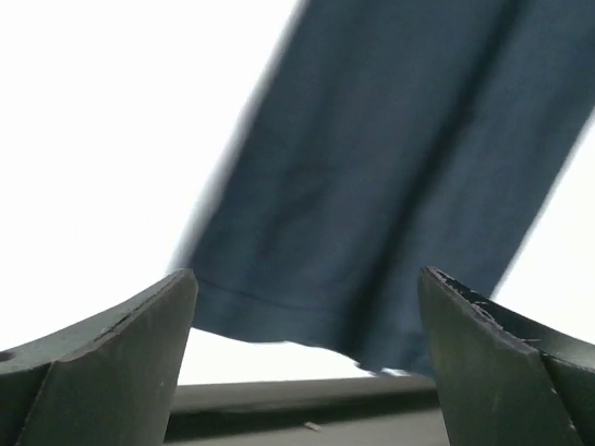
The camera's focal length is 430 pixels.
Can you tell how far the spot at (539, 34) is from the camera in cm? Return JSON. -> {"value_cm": 24.9}
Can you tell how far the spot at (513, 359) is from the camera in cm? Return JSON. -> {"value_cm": 7.8}
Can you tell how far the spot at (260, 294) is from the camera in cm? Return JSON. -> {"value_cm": 22.7}
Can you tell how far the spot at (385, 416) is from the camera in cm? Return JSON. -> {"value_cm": 29.8}
